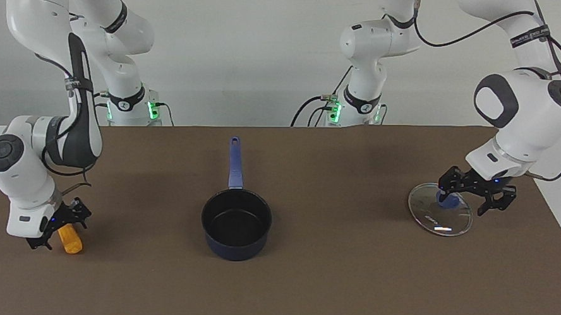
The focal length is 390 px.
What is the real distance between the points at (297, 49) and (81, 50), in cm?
121.3
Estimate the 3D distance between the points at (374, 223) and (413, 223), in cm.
10.1
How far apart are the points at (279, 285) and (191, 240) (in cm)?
24.9
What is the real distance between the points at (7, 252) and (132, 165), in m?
0.39
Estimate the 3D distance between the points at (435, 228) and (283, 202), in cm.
40.2
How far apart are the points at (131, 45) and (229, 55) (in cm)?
72.8
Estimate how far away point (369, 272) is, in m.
0.95
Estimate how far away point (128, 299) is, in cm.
89.9
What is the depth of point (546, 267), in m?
0.97
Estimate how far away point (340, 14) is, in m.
1.62
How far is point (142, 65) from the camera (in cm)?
178.7
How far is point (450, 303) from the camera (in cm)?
90.3
